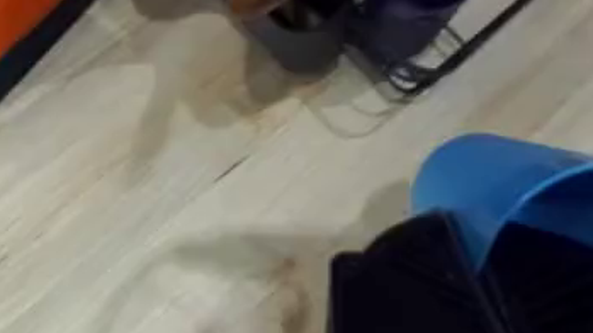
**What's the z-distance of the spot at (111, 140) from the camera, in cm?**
About 47.8 centimeters

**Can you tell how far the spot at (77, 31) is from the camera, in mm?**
About 497 millimeters

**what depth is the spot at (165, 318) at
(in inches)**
About 17.6 inches

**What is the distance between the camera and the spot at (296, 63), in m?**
About 0.436 meters

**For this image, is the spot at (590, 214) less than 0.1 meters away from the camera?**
No

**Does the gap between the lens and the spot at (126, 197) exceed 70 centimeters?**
No

